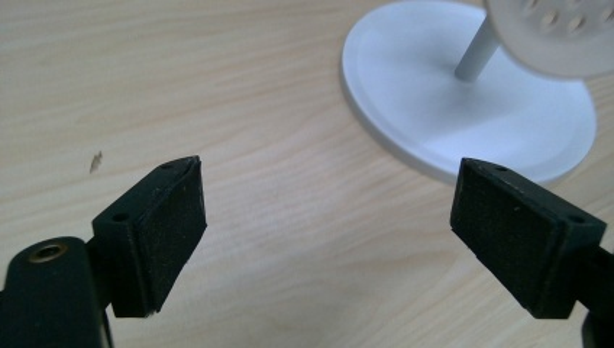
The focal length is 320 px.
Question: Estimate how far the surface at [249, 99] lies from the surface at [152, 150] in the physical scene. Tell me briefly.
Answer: I get 7.9 cm.

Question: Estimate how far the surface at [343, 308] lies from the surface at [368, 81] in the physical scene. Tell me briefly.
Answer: I get 16.7 cm.

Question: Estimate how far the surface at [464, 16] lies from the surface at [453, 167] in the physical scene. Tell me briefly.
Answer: I get 18.1 cm.

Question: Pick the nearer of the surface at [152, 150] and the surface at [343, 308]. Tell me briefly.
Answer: The surface at [343, 308] sits closer.

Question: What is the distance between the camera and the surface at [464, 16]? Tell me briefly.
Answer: Around 30.4 cm.

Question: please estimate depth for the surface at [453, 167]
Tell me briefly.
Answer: Depth: 21.5 cm.

